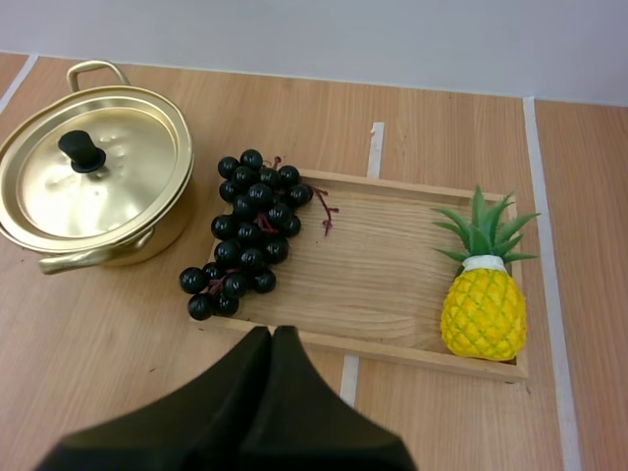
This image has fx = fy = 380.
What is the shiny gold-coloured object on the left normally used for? It is normally used for cooking food.
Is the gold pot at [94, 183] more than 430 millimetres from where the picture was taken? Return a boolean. False
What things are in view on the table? A gold pot, dark grapes, a wooden tray and a pineapple.
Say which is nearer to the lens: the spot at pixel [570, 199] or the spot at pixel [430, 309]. The spot at pixel [430, 309]
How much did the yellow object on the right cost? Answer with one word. Unknown
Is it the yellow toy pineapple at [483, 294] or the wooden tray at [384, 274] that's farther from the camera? The wooden tray
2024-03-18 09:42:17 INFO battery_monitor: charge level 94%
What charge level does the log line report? 94%
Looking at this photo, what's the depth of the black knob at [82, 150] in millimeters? 294 millimetres
